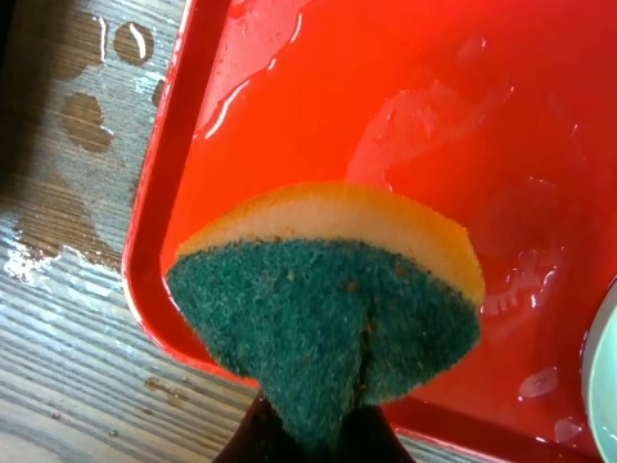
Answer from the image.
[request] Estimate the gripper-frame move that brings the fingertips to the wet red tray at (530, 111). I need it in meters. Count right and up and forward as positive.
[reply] (0.098, 0.038, 0.127)
